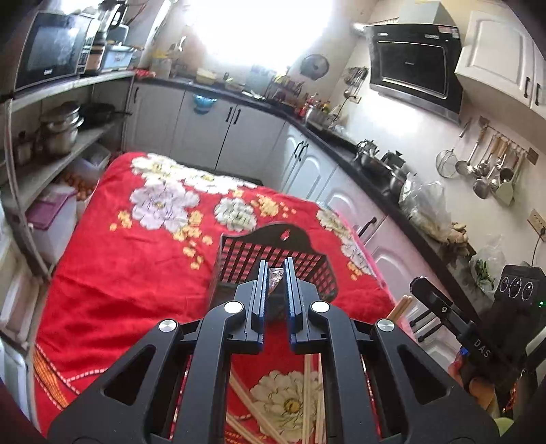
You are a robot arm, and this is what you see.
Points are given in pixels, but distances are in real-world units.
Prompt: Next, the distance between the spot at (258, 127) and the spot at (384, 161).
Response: 963 millimetres

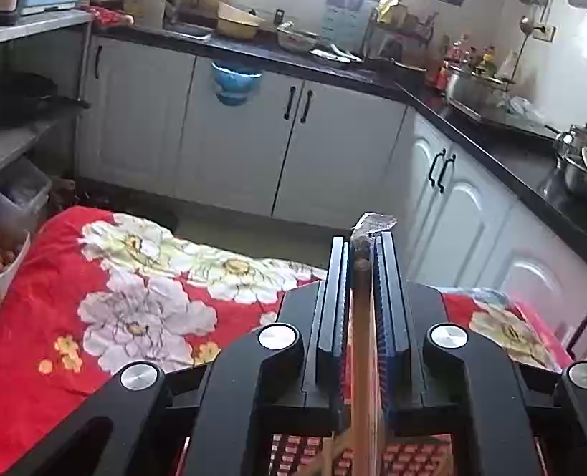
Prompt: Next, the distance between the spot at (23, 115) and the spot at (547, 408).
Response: 1508 millimetres

